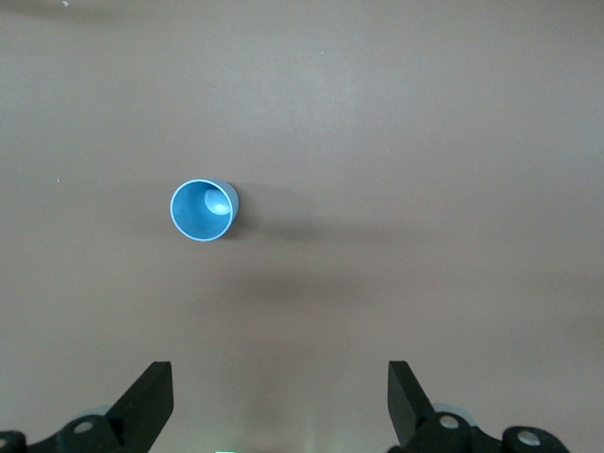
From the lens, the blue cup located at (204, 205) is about 21.5 inches away.
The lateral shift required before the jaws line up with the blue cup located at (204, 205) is 5.5 inches left.
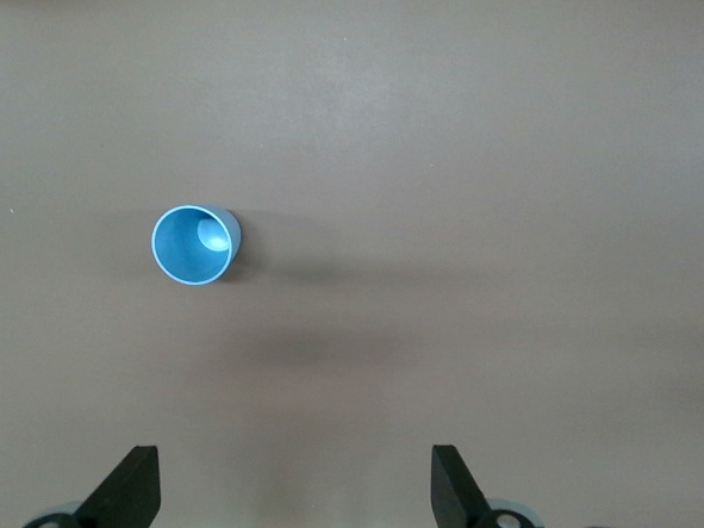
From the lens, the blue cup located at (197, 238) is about 21.2 inches away.
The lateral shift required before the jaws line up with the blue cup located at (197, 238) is 5.6 inches left.
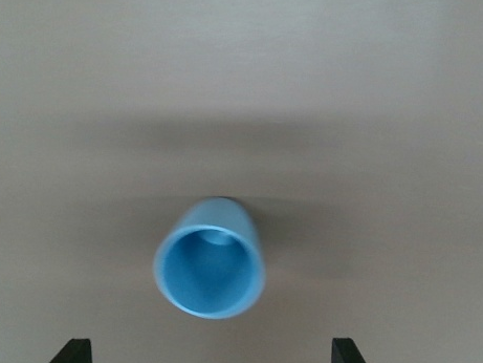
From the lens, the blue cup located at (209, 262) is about 15.5 inches away.
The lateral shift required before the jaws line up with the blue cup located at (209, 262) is 0.8 inches left.
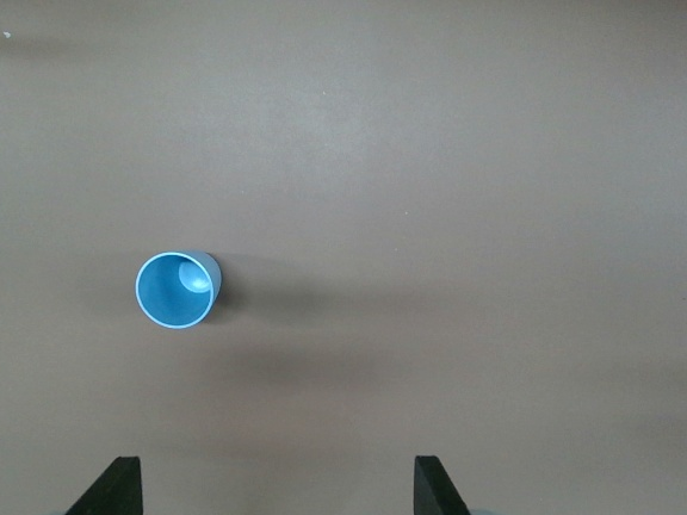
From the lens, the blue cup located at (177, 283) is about 21.6 inches away.
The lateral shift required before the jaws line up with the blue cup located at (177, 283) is 5.8 inches left.
